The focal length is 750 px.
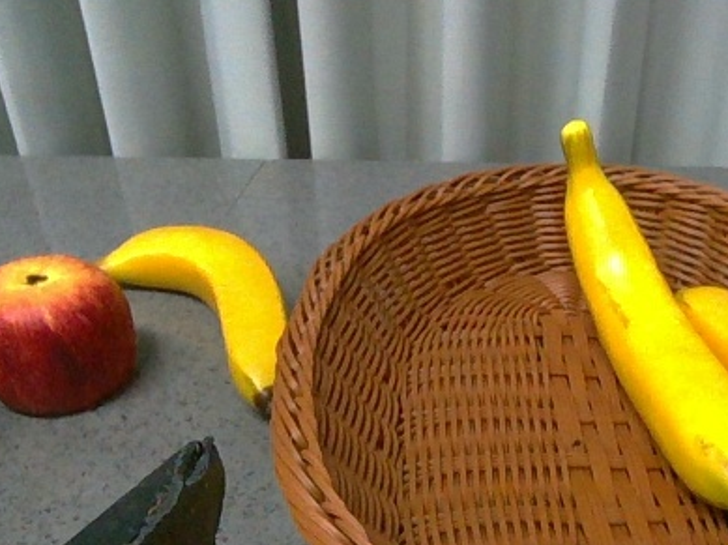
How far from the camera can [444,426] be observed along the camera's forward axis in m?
0.32

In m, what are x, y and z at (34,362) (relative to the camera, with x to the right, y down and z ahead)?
(-0.144, 0.040, 0.341)

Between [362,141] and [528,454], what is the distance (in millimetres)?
417

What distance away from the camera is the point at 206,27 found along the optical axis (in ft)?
2.10

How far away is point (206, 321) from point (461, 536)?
0.696ft

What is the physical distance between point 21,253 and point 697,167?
53.6cm

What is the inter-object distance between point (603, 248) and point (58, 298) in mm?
249

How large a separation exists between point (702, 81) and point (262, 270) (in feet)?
1.43

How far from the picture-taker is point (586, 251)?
0.35m

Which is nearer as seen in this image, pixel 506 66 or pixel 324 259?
pixel 324 259

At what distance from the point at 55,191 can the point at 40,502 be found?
0.35m

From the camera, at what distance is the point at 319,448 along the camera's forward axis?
23.4 cm

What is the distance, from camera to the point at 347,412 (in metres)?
0.30

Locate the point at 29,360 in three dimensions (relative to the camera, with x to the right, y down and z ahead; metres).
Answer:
(-0.146, 0.039, 0.341)

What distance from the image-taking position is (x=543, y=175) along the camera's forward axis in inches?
16.67

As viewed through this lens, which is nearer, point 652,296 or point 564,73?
point 652,296

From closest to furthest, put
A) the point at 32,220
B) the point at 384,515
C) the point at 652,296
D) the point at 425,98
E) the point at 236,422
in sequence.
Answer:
the point at 384,515
the point at 652,296
the point at 236,422
the point at 32,220
the point at 425,98

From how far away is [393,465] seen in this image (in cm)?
30.0

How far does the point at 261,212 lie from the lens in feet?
1.84

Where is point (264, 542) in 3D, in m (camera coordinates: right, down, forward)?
(-0.037, 0.103, 0.287)

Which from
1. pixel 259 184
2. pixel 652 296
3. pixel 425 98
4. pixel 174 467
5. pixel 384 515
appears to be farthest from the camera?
pixel 425 98

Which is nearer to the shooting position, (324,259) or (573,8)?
(324,259)

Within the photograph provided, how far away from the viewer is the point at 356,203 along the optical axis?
57.4cm
